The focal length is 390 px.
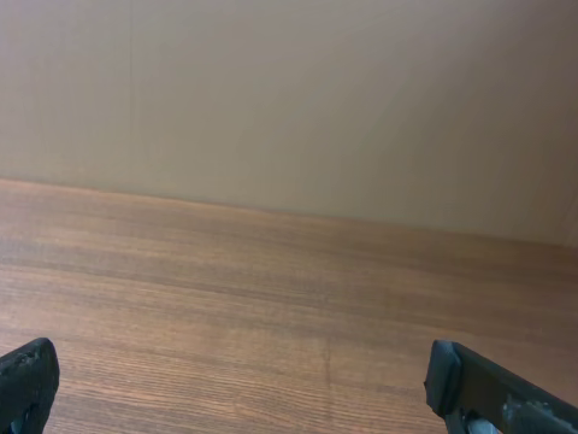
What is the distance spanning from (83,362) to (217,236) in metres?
0.254

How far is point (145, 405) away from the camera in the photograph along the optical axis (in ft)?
0.923

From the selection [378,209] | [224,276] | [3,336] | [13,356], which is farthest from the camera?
[378,209]

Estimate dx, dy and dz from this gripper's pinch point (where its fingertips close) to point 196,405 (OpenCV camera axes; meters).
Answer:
(-0.060, 0.108, 0.195)

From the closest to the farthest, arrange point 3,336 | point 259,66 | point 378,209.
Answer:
1. point 3,336
2. point 259,66
3. point 378,209

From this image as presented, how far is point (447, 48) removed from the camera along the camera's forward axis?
54.6 centimetres

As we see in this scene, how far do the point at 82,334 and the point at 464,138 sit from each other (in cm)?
56.1

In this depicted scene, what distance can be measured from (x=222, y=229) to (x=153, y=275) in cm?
14.4

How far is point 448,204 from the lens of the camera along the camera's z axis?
0.645 meters

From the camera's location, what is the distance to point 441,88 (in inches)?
22.39

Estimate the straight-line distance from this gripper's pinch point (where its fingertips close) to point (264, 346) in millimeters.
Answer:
277

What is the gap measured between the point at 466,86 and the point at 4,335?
0.624 m

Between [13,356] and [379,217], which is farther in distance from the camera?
[379,217]

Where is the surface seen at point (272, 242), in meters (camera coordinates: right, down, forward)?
(-0.023, 0.036, 0.537)

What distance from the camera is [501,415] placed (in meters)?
0.075

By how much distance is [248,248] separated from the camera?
1.684 feet

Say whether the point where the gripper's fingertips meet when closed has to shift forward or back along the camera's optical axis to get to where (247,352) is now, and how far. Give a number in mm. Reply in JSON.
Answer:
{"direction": "forward", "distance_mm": 254}

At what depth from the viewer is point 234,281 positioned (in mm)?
443

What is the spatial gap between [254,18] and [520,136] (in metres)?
0.418

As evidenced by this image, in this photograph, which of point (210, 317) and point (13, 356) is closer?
point (13, 356)

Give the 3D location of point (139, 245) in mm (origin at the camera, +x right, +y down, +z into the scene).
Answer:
(-191, 36, 481)

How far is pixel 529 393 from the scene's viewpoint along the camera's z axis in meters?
0.071

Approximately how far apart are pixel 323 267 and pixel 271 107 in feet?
0.798

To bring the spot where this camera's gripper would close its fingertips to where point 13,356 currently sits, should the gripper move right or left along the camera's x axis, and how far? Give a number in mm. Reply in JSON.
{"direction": "left", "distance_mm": 45}

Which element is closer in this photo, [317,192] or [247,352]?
[247,352]

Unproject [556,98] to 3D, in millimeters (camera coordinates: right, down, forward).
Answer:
(370, -165, 579)

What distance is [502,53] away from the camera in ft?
1.809
